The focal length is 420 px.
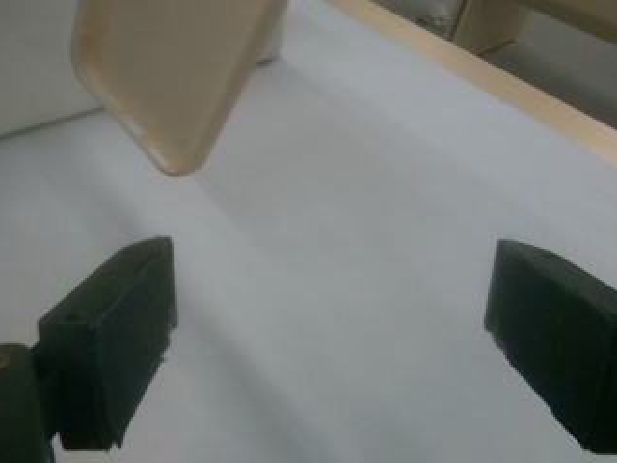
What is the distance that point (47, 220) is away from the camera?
237 mm

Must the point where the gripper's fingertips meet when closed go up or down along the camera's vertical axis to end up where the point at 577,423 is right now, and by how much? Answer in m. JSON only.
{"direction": "down", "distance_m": 0.025}

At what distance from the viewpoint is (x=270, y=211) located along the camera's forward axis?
0.854 feet

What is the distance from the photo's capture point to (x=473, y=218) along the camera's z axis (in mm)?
276

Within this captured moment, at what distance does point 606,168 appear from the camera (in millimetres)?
327

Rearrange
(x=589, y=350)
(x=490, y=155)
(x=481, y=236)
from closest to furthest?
(x=589, y=350)
(x=481, y=236)
(x=490, y=155)

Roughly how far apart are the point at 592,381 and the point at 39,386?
0.090 m

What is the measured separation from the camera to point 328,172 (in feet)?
0.946

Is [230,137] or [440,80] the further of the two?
[440,80]

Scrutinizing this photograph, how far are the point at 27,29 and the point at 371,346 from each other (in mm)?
265

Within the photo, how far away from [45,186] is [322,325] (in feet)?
0.626

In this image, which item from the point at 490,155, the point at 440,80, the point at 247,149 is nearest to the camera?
the point at 247,149

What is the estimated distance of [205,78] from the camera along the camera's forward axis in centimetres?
15.4

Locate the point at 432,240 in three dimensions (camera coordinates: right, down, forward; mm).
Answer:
(76, 5, 260)

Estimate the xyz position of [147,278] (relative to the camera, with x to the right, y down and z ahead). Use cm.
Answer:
(-3.2, 0.9, 8.3)

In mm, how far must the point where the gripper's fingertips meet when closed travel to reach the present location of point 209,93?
84

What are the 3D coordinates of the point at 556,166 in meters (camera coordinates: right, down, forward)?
(0.188, -0.049, 0.322)

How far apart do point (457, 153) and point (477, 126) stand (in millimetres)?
44

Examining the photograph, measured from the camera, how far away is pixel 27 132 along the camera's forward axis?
282 mm

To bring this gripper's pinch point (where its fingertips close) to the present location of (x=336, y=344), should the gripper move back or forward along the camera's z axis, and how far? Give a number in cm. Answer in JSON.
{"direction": "forward", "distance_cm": 9.7}

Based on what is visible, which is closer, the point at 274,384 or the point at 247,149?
the point at 274,384

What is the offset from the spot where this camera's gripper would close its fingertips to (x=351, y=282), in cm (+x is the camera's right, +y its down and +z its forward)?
(1.9, 2.0, 12.0)

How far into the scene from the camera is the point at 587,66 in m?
1.980

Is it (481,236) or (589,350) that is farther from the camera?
(481,236)

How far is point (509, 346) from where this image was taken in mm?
93

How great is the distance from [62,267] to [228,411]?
120mm

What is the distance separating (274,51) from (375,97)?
0.327 ft
